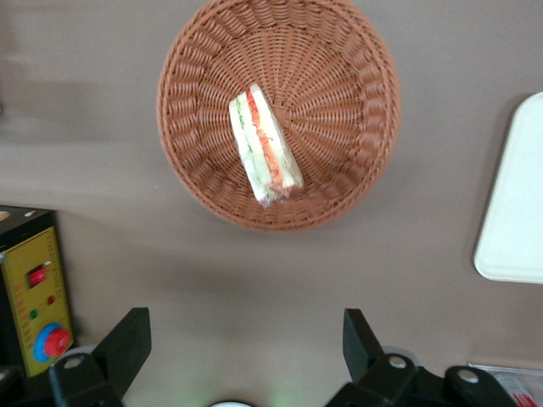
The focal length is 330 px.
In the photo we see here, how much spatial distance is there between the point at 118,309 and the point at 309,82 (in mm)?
488

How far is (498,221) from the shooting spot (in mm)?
467

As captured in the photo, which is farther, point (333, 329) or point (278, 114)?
point (333, 329)

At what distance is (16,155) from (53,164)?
0.186ft

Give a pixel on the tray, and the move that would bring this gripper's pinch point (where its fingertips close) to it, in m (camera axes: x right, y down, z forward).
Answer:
[518, 203], offset (0.354, -0.058, 0.293)

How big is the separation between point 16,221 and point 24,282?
8.7 centimetres

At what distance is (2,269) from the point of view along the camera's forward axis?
0.42 meters

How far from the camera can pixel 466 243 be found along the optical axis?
19.00 inches

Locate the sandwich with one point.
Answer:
(264, 144)

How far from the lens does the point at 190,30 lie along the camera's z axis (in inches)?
14.74

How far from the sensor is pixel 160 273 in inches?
21.34

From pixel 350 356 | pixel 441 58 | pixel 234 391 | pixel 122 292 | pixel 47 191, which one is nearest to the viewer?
pixel 350 356

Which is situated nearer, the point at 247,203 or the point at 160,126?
the point at 160,126

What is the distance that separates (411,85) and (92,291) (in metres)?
0.59

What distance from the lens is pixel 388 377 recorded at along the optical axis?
0.316 ft

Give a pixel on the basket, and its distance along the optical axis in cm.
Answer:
[357,85], 42.0 cm

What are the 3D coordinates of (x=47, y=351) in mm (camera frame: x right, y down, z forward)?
(-348, 222, 505)

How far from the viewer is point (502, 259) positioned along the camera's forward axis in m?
0.48

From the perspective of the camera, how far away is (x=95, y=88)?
45.4 centimetres

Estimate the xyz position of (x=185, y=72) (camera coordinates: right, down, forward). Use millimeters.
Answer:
(-110, -168, 407)
